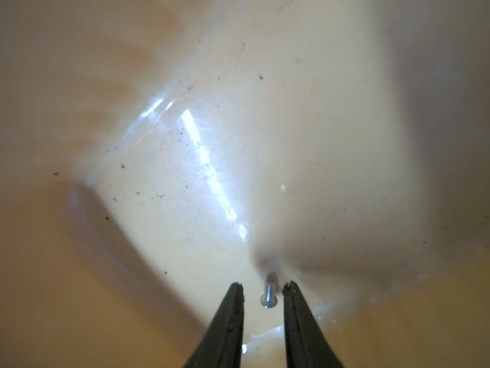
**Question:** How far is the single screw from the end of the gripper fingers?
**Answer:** 2 centimeters.

